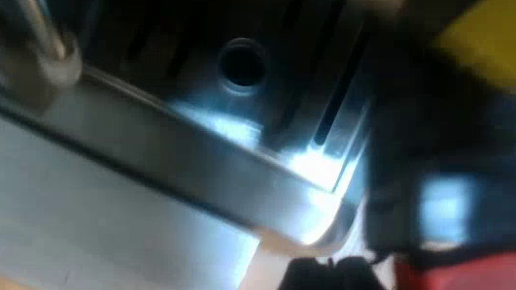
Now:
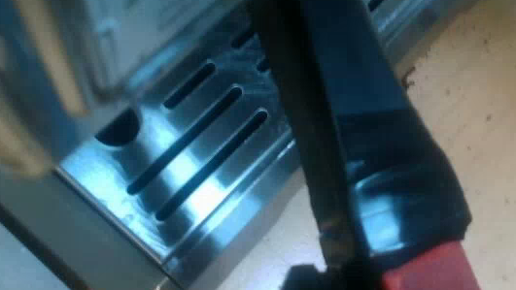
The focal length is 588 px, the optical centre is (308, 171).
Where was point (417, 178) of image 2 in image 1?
moved
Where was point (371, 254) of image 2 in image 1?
moved
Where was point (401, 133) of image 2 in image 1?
moved
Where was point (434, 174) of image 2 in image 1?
moved
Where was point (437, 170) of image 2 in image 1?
moved
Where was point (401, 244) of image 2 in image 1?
moved
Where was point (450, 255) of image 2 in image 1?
moved
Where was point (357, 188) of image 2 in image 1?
moved
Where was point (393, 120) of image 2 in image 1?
moved
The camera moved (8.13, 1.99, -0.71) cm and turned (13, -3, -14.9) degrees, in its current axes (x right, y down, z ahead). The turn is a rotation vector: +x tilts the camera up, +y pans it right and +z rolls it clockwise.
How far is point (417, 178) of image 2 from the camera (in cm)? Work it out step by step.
Match in image 1: it moved, so can't triangulate
Estimated depth ~ 10.9 cm
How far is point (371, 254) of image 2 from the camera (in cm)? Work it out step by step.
Match in image 1: it moved, so can't triangulate
Estimated depth ~ 10.2 cm
